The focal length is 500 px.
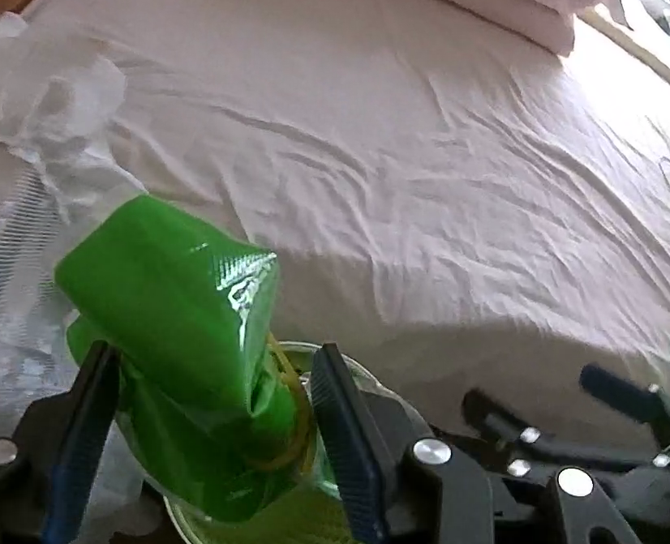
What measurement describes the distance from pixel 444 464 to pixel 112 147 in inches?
25.21

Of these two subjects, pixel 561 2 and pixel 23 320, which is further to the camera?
pixel 561 2

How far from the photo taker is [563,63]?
3.848ft

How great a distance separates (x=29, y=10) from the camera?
0.677m

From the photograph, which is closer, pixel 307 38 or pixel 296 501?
pixel 296 501

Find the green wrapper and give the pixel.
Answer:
(173, 297)

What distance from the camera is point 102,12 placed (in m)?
0.724

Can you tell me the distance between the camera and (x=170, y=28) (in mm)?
754

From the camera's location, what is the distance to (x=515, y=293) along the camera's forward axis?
70.9 centimetres

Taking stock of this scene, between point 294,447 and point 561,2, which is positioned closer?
point 294,447

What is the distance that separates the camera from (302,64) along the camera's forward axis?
811mm

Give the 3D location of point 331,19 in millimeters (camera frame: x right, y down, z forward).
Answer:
(13, -499, 910)

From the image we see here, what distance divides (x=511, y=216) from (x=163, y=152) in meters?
0.557

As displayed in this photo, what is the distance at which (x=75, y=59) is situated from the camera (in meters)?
0.262

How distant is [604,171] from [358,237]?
2.256 ft

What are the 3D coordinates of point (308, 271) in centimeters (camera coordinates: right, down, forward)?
(-3.3, -0.1, 62.4)

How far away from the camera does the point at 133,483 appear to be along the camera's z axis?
0.526 meters

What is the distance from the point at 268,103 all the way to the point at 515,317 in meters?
0.487
